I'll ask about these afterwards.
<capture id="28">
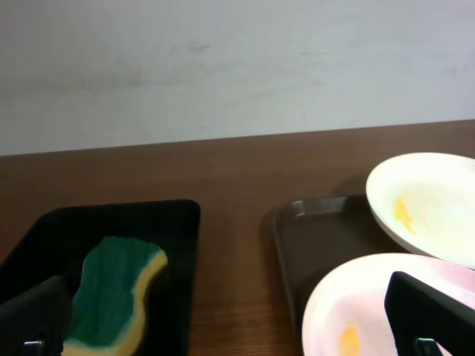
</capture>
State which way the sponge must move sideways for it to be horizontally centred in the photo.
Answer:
Right
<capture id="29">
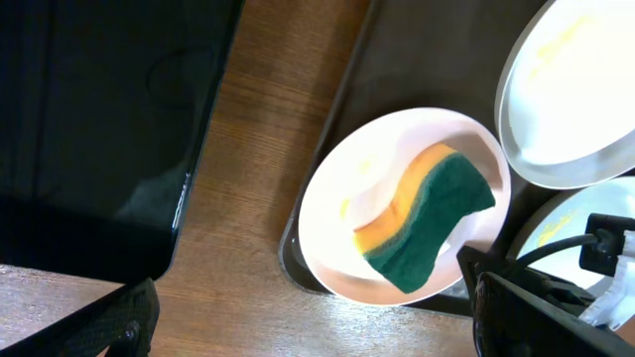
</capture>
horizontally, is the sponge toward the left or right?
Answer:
Right
